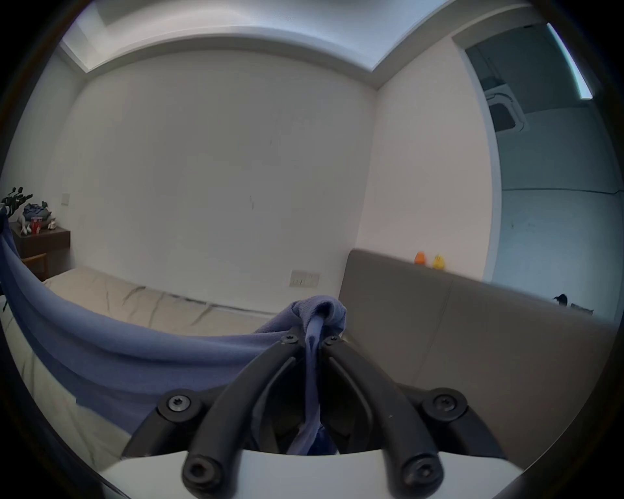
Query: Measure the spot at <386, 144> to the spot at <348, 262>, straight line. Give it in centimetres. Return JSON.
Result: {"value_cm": 80.6}
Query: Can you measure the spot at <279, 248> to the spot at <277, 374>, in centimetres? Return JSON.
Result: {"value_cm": 100.1}
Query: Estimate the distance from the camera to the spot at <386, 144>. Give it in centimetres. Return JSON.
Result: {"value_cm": 99.8}
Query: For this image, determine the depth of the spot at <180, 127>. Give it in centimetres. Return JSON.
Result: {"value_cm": 79.9}
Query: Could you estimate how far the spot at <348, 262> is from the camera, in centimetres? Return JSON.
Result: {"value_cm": 111.7}
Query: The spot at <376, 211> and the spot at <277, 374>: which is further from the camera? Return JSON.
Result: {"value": "spot at <376, 211>"}
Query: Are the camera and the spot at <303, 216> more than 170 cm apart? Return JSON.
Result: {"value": false}
